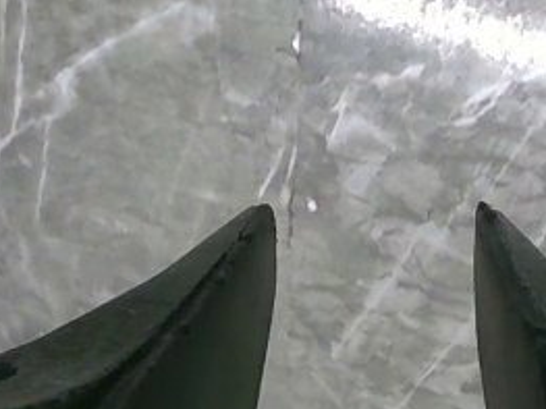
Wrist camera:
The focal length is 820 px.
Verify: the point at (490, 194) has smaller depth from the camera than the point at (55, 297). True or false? true
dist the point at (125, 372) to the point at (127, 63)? 238 mm
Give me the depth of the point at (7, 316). 446 mm
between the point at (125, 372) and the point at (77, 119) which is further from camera the point at (77, 119)
